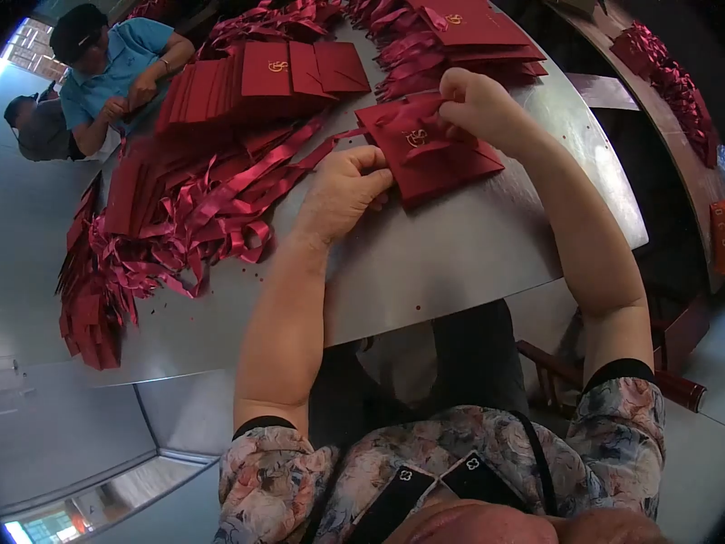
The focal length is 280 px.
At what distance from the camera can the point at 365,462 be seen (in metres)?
0.251

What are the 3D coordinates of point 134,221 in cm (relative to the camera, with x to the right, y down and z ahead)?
(-41.5, -10.0, 37.7)

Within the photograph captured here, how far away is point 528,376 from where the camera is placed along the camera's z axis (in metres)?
0.851

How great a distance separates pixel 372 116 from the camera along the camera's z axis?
0.294 meters

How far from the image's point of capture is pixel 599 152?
0.261m

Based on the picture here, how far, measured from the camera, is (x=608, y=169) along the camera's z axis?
261mm

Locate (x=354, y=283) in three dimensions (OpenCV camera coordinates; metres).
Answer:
(-0.009, 0.013, 0.333)

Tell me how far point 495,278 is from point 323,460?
0.290m

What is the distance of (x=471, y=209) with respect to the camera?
30.7cm

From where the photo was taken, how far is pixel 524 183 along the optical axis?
0.291 meters

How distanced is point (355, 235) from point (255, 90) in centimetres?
24.3

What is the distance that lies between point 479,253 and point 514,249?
46 millimetres

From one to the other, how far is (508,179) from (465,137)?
0.073 meters

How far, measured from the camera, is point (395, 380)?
96.4 cm

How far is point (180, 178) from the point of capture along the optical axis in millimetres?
349

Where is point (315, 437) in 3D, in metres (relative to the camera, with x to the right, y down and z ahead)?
(-0.127, 0.446, 0.651)

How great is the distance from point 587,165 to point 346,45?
0.423 meters
